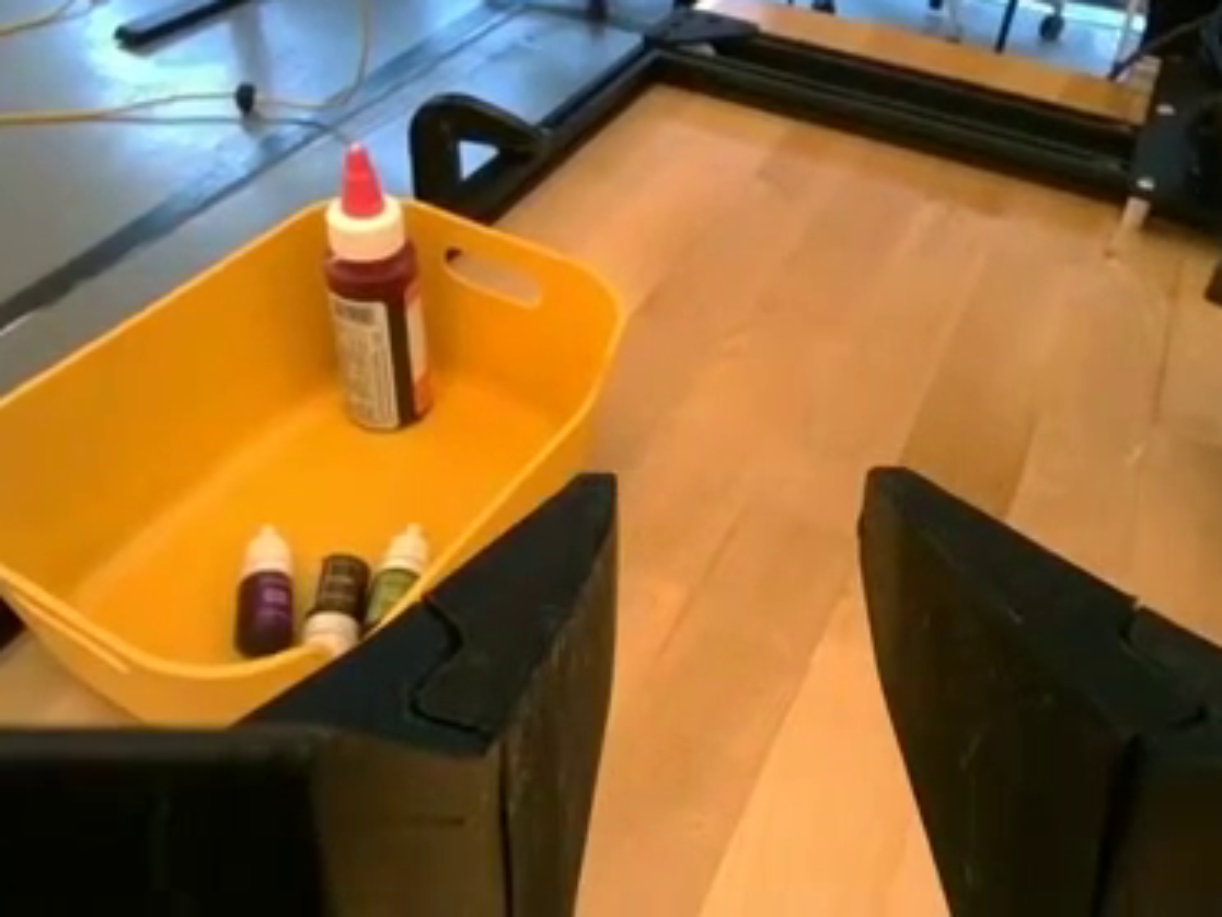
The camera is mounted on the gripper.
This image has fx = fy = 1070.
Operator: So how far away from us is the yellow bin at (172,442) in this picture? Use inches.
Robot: 15.3 in
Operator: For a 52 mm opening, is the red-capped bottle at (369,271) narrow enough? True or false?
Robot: true
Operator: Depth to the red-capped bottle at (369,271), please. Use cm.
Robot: 39.3 cm
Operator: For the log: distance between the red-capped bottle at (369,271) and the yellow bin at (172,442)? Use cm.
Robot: 9.5 cm
